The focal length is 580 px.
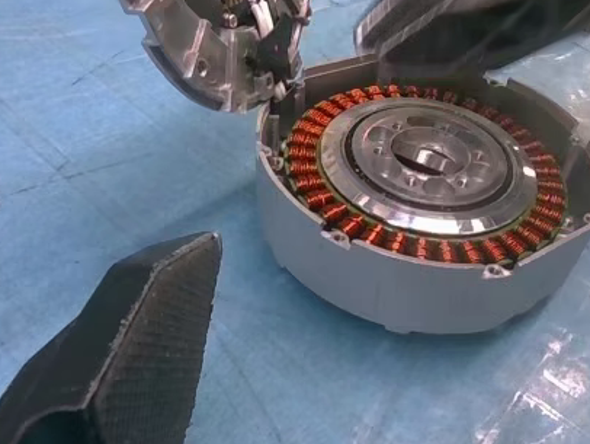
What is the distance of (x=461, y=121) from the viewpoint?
6.32 inches

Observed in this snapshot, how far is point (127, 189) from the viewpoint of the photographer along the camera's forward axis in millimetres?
176

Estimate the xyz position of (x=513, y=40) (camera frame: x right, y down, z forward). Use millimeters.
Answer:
(50, -41, 125)

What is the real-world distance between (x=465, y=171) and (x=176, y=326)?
0.09 metres

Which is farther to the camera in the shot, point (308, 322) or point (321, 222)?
point (308, 322)

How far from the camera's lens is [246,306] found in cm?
14.9

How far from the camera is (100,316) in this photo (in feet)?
0.24

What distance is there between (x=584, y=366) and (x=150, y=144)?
0.480 ft

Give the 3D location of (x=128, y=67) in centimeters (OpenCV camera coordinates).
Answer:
(-6.2, -5.9, 22.4)

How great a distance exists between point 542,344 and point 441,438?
0.04m

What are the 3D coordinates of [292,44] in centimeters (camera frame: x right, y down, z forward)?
(0.0, -4.9, 15.9)

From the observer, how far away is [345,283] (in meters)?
0.13

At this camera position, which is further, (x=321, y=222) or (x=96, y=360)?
(x=321, y=222)

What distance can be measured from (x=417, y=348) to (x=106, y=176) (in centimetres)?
10.5

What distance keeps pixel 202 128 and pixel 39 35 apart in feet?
0.29

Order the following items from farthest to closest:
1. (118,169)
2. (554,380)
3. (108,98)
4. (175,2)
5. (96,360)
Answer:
(108,98) → (118,169) → (554,380) → (175,2) → (96,360)

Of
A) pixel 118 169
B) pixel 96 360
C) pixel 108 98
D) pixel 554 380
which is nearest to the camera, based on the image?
pixel 96 360

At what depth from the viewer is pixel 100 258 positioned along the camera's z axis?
157mm

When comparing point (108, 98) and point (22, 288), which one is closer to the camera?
point (22, 288)

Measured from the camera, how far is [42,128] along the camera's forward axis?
0.639ft

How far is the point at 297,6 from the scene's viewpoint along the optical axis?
0.16 metres

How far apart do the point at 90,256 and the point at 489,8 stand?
116 mm

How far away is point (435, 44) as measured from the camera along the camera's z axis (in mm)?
127
